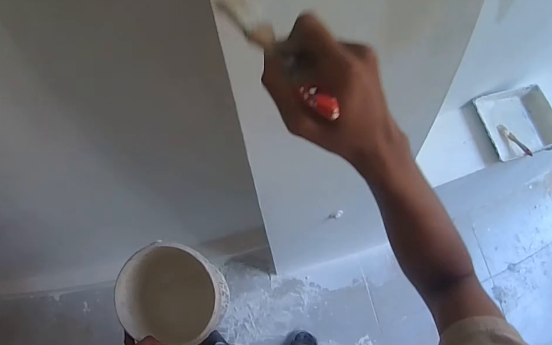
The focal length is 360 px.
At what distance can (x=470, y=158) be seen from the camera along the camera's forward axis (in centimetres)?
115.6

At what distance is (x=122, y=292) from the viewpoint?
22.55 inches

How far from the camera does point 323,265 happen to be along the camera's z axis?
1.611 meters

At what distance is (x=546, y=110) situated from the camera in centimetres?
114.3

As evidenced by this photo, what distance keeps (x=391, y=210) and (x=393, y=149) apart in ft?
0.218

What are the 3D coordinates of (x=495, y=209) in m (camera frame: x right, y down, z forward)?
(1.175, 0.229, 1.655)

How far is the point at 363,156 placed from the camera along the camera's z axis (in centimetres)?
26.2

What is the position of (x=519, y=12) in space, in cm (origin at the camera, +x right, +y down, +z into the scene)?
(77.6, -46.7, 84.9)

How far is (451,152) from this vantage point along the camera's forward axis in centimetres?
118.5

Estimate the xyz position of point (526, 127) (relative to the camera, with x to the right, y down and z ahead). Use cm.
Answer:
(98.7, -14.3, 114.6)

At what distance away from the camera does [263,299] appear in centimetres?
154.4

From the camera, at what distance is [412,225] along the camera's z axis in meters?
0.311

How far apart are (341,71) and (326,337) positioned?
148.9 cm

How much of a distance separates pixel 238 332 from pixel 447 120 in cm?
124.1

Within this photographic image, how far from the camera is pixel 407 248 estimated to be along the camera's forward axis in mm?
343
